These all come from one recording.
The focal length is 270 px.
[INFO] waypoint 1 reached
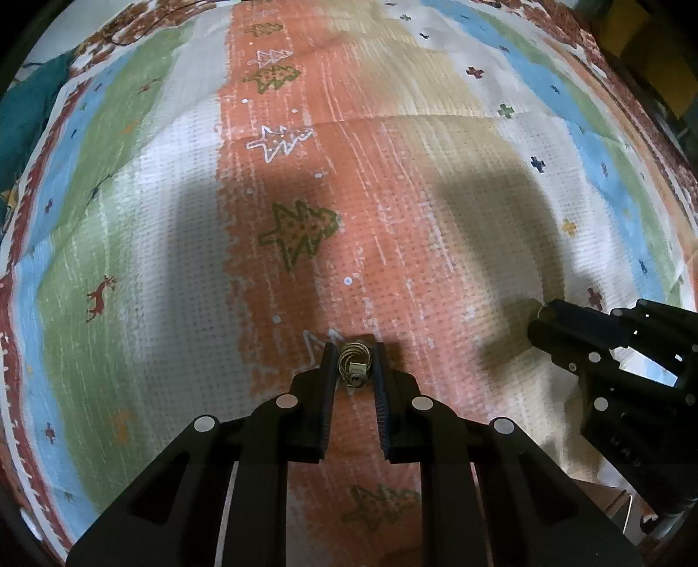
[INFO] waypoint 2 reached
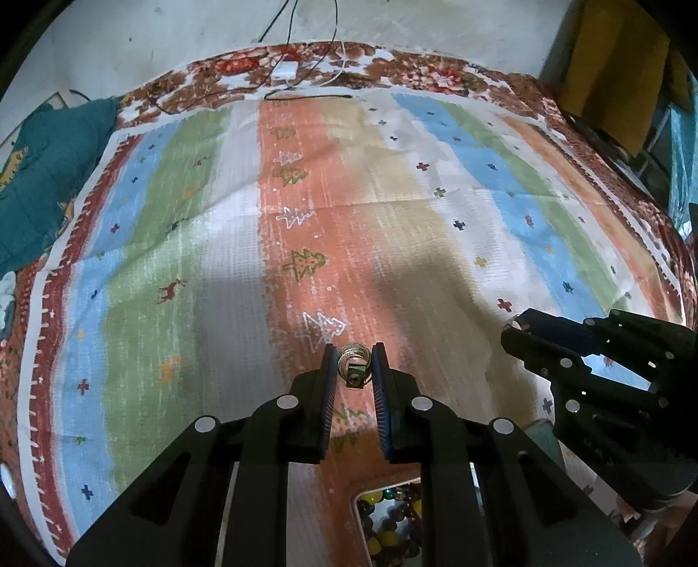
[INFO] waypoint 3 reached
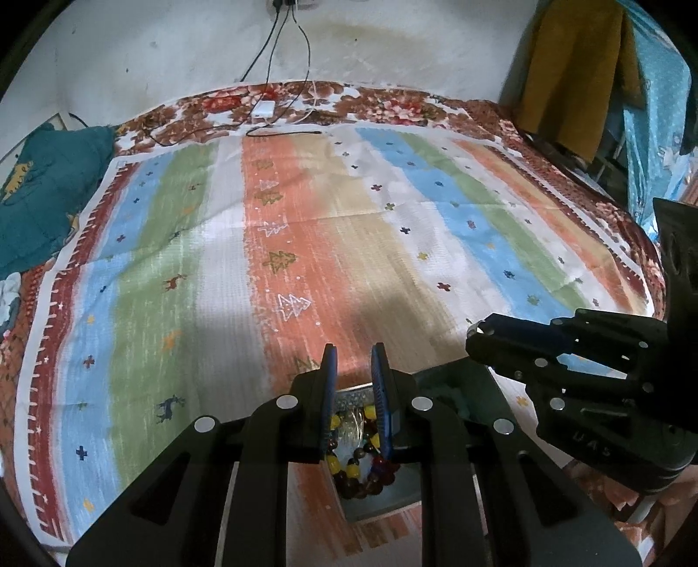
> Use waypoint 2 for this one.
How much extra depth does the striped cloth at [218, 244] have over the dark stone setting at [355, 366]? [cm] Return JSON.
{"result_cm": 13.7}
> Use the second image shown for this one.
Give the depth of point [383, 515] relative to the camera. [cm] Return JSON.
{"result_cm": 14.3}
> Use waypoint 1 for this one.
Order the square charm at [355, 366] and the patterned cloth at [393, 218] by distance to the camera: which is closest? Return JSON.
{"result": "square charm"}
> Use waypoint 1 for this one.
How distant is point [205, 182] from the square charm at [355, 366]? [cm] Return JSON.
{"result_cm": 13.5}
